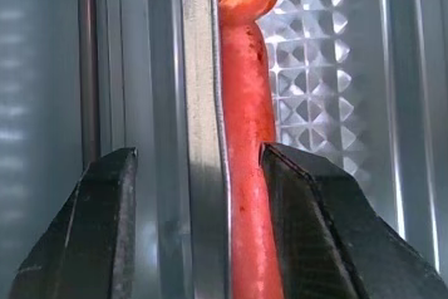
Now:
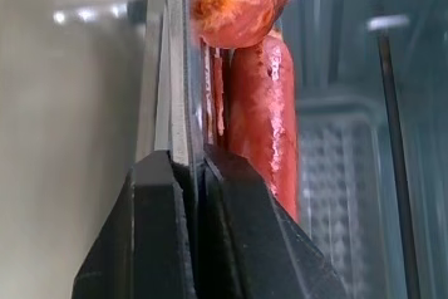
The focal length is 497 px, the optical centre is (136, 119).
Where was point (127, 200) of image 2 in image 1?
on the gripper
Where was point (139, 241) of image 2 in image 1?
on the gripper
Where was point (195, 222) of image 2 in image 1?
on the gripper
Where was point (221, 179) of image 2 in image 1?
on the gripper
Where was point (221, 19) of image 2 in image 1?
moved
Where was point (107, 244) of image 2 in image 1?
on the gripper
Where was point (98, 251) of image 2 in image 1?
on the gripper
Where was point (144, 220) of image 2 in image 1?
on the gripper
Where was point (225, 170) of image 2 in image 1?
on the gripper
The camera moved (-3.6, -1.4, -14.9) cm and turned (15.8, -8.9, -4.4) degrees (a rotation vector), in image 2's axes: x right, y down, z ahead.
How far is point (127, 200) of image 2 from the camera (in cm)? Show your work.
Same point in image 1: it moves with the camera, so can't triangulate
Estimated depth ≈ 7.4 cm
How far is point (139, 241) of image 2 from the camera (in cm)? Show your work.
Same point in image 1: it moves with the camera, so can't triangulate
Estimated depth ≈ 6.5 cm
